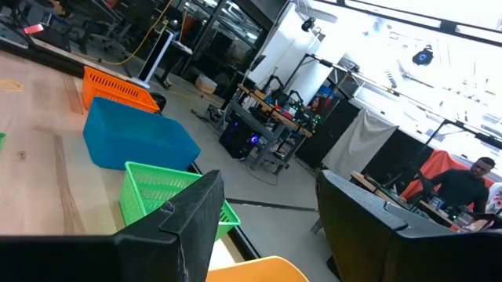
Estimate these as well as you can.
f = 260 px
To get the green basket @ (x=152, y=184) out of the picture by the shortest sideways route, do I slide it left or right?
left

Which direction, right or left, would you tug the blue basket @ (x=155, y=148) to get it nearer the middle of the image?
right

